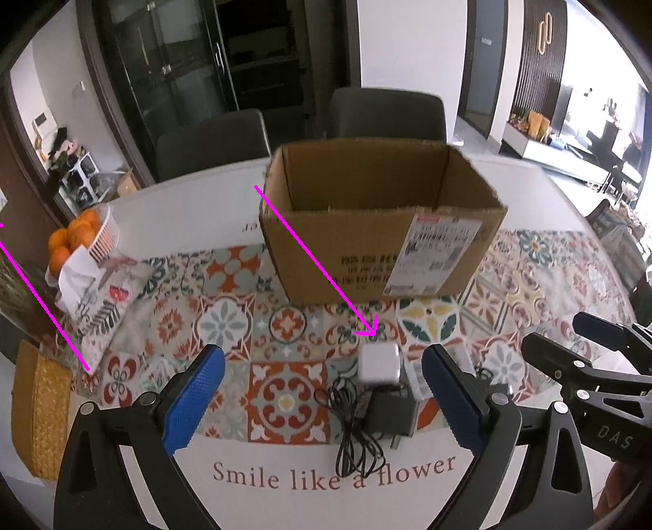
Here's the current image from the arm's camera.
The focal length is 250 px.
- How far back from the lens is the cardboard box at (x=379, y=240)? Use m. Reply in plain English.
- The cardboard box at (x=379, y=240) sits about 0.220 m away.
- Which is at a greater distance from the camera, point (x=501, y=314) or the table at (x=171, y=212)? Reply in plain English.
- It's the table at (x=171, y=212).
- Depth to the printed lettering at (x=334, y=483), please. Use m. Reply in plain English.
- That's 0.201 m.
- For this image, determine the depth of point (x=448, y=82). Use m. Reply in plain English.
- That's 0.964 m.
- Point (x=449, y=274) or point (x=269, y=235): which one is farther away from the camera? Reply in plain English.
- That would be point (x=449, y=274).
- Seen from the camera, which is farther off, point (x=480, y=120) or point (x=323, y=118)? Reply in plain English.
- Point (x=480, y=120) sits farther back.
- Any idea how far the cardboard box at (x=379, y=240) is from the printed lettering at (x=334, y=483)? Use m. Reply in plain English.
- Looks like 0.257 m.
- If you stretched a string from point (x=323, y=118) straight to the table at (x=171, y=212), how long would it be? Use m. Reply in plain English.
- Approximately 1.321 m.
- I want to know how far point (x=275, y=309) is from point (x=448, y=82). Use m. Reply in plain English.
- Somewhere around 1.527 m.
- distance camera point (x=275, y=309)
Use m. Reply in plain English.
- Close to 0.329 m.
